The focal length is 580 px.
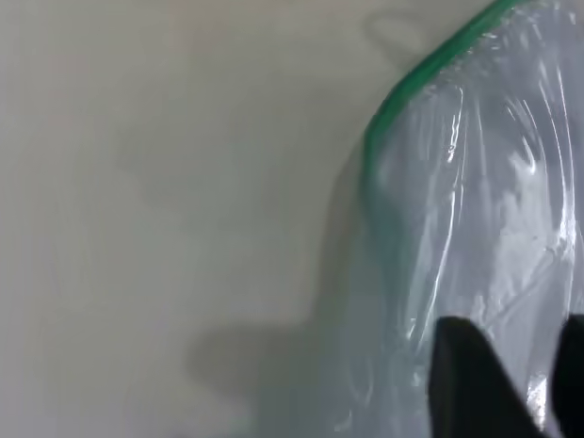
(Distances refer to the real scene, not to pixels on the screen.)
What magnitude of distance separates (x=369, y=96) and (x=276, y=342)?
14.6 centimetres

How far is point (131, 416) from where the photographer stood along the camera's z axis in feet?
0.925

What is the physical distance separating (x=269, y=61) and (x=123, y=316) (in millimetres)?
162

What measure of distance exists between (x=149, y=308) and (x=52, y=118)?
0.391 feet

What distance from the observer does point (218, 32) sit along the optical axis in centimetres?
33.6

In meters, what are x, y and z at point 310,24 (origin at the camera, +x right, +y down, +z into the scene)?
(0.011, -0.113, 0.338)

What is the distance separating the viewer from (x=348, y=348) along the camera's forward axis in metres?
0.291

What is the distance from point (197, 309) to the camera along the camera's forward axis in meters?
0.297

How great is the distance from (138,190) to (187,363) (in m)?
0.095

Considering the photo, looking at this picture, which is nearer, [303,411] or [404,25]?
[303,411]

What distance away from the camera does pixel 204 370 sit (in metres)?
0.289

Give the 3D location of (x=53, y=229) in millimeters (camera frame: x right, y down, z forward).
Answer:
(-125, 5, 305)

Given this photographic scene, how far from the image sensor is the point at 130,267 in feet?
0.989

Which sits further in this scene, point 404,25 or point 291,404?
point 404,25

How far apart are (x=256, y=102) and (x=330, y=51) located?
5.3cm

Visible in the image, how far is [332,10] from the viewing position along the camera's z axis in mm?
341

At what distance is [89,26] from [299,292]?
0.193m

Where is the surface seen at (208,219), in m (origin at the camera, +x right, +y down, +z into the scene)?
(-0.045, 0.000, 0.309)

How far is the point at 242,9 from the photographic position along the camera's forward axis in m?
0.340

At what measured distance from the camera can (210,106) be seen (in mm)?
325
